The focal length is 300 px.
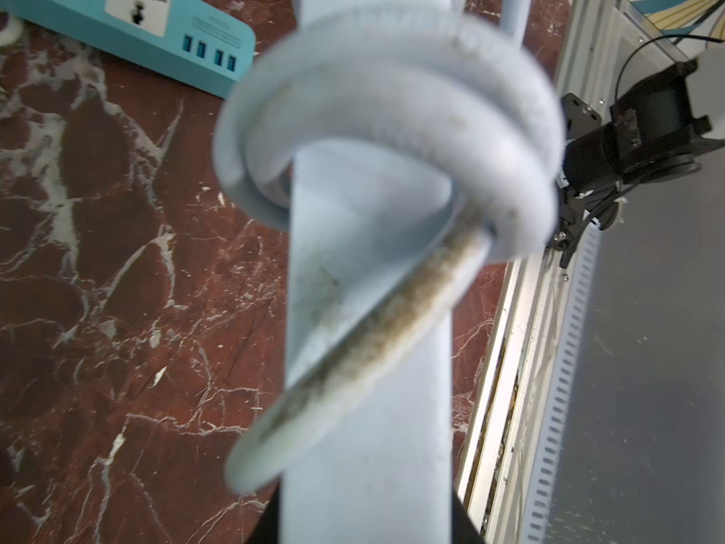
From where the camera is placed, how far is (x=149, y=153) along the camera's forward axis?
0.823 ft

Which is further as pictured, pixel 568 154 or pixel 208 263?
pixel 568 154

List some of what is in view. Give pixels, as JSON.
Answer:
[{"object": "cord", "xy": [398, 75]}]

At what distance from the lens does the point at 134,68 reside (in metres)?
0.253

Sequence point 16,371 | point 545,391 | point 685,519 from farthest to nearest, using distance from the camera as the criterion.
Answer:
point 685,519
point 545,391
point 16,371

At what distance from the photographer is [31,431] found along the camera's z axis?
0.213 meters

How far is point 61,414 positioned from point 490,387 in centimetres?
38.3

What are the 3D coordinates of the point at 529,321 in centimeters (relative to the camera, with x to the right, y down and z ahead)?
(20.2, 5.6, 37.0)

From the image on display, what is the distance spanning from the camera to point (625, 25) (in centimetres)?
47.8

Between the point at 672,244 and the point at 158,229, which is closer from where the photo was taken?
the point at 158,229

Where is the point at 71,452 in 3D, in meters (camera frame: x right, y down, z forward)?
(-0.210, 0.122, 0.220)

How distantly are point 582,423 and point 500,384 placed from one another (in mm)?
133

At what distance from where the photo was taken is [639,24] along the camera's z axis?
1.610 ft

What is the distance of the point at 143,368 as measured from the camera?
0.238m

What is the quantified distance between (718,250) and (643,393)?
294 mm

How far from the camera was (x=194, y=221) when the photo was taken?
0.845 ft

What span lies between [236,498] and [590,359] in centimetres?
42.8

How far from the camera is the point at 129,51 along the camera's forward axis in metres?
0.229
